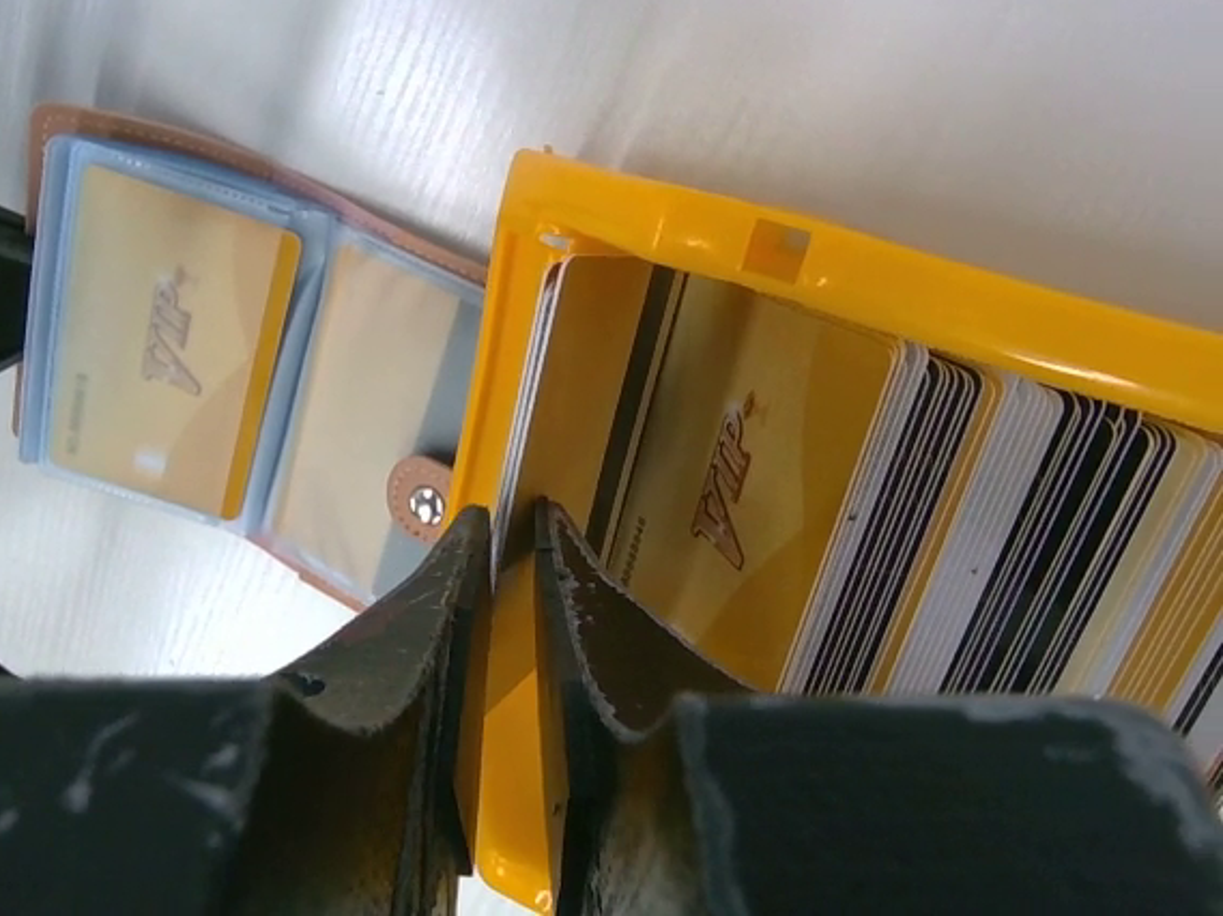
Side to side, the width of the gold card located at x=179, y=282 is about 54 mm.
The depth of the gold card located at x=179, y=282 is 210 mm.
